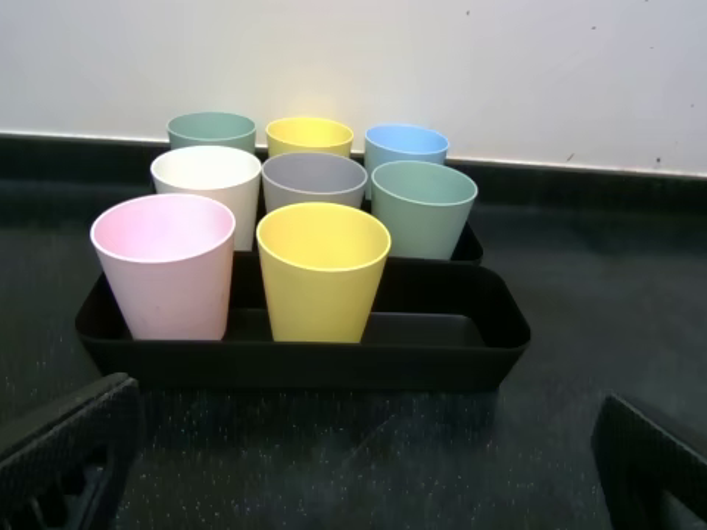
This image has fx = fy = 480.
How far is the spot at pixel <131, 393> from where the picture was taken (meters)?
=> 0.098 m
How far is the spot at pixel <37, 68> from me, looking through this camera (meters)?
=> 0.412 m
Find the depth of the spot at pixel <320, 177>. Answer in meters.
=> 0.369 m
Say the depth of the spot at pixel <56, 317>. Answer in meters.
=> 0.318 m
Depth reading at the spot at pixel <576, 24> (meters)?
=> 0.438 m
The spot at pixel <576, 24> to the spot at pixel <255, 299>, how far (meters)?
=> 0.381 m
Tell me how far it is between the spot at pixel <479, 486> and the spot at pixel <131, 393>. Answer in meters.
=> 0.205 m
